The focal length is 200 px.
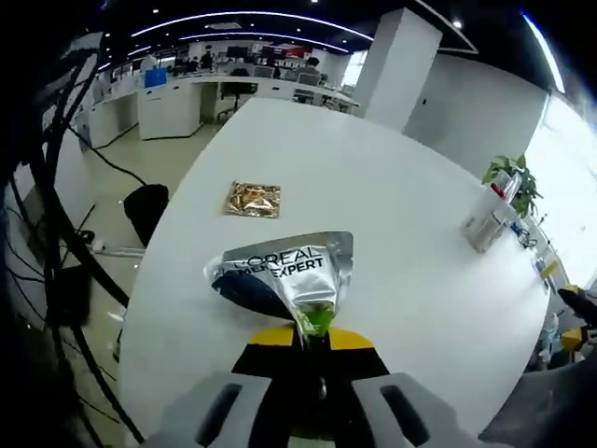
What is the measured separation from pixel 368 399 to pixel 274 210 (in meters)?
0.203

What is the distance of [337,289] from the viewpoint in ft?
0.367

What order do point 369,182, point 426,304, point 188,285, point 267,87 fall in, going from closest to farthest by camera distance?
point 188,285
point 426,304
point 369,182
point 267,87

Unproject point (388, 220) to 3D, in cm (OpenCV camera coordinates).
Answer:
(11.5, -2.3, 26.6)

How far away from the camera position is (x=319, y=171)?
1.030 ft

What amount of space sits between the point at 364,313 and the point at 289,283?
88 mm

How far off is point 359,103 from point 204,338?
304.1 centimetres

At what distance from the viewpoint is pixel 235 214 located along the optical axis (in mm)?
203

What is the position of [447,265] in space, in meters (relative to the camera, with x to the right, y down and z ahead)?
(0.205, 0.043, 0.236)

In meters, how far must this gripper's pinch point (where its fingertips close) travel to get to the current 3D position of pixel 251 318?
0.042

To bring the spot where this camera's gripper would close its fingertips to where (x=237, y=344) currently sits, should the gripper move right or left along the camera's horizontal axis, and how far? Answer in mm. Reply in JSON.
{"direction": "left", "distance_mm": 47}

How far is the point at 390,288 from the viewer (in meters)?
0.185

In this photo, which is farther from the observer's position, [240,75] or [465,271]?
[240,75]

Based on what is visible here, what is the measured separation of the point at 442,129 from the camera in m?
2.211

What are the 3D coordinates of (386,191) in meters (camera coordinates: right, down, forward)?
(0.142, -0.080, 0.330)

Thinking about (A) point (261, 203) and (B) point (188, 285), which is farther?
(A) point (261, 203)

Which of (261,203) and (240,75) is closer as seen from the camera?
(261,203)

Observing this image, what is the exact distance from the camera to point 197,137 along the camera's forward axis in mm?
1934

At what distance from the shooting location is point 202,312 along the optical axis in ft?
0.414

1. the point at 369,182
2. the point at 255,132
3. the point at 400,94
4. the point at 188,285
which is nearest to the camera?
the point at 188,285

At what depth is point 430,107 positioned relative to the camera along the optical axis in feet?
7.601

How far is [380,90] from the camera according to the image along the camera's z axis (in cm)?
192.4

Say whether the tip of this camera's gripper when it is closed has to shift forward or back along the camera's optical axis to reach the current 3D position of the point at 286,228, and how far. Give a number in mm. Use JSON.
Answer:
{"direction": "forward", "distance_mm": 83}

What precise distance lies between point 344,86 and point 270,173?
4659mm

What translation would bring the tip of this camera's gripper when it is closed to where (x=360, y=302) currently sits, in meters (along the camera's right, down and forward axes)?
(0.050, 0.009, 0.043)

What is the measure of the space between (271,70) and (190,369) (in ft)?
13.913

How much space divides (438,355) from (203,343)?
0.699 ft
